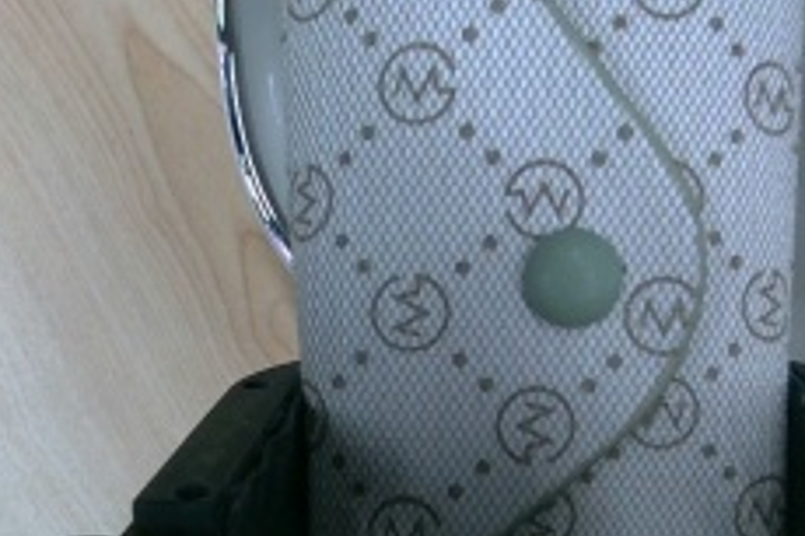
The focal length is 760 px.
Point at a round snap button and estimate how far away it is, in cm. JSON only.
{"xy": [537, 275], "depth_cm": 8.0}
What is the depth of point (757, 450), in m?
0.086
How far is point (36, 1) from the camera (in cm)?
18.5
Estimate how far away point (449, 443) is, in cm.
8.3
